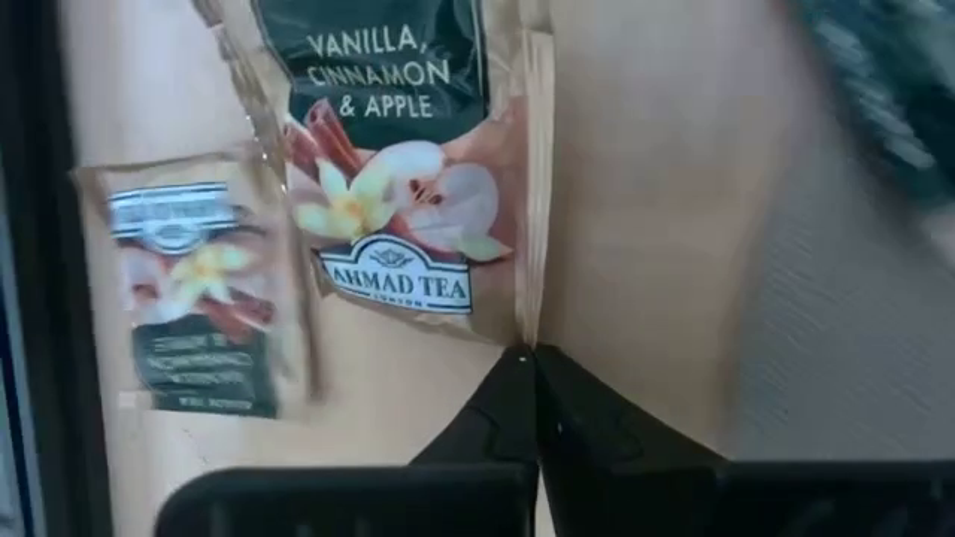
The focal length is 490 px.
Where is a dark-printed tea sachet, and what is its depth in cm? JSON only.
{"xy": [203, 252], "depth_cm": 12.1}
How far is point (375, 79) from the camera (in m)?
0.088
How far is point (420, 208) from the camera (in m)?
0.091
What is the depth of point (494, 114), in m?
0.086
